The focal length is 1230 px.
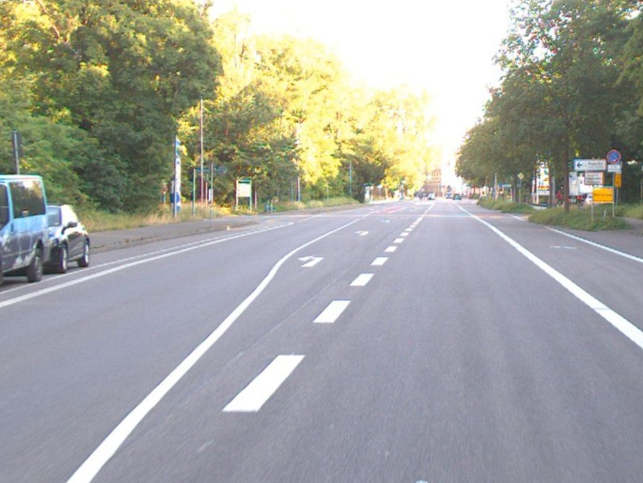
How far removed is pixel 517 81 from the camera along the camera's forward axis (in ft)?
201

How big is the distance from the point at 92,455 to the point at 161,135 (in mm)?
56904

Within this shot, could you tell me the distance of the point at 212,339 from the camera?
12991 mm

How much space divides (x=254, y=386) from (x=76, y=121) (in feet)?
181

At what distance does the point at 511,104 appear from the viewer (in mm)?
61398

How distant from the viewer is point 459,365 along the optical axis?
35.6ft

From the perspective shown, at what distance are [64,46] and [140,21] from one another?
5.84 m

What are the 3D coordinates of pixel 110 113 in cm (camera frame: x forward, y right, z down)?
(6250, -1035, -607)

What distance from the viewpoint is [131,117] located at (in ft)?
214

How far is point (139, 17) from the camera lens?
61.5 m

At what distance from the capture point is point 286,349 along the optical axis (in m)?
11.9

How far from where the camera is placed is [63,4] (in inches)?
2578

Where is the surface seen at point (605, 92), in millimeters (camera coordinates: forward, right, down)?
(57907, 13604, -6804)

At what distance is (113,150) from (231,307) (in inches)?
1948

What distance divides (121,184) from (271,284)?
43722 millimetres

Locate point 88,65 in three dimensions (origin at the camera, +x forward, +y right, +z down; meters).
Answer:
(61.75, -11.30, -8.25)

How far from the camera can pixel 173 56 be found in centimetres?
6245

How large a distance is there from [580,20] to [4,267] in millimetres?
45419
